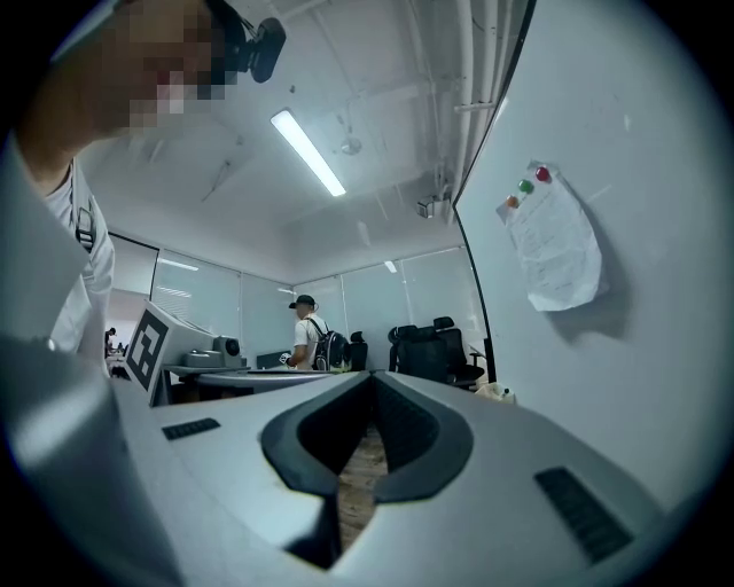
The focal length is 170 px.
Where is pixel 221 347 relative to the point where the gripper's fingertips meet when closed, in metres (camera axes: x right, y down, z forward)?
(-0.133, 0.002, 0.023)

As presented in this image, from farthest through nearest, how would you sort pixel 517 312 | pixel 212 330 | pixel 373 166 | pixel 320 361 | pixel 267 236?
pixel 267 236, pixel 373 166, pixel 212 330, pixel 320 361, pixel 517 312

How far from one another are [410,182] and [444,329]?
2584mm

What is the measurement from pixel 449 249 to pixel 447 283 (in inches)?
23.27

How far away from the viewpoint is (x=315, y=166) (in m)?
1.543

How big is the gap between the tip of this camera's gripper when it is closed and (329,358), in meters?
1.320

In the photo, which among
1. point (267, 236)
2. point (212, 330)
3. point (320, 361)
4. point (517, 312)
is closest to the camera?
point (517, 312)

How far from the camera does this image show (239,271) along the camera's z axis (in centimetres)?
236.2

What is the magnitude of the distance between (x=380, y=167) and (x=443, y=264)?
185.9 cm

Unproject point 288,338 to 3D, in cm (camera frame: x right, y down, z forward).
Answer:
(-155.8, 93.4, 303.8)

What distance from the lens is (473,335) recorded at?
2.415 metres

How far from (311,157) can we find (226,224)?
76.93 inches

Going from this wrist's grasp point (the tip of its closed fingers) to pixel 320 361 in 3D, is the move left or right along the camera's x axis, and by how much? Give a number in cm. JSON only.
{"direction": "left", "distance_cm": 39.0}

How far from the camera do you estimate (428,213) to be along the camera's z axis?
2.795 meters

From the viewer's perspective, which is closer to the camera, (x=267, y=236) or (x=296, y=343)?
(x=296, y=343)

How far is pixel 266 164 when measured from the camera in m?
1.950

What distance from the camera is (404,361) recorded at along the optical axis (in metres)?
2.101

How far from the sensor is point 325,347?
1333 mm

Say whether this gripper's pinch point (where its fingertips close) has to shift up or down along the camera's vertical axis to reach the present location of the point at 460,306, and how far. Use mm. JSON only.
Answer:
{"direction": "down", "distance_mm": 217}

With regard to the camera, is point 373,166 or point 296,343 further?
point 373,166

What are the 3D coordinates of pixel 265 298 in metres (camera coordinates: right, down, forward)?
(-1.838, 0.159, 2.756)

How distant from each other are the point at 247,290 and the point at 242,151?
2.055 meters

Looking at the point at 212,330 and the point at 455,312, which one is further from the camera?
the point at 455,312

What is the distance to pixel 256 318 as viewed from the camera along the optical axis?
250.2cm

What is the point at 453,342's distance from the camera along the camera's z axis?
7.346ft

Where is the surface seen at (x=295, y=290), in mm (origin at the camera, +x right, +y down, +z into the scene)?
(-1551, 22, 3399)

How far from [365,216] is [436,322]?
2.266m
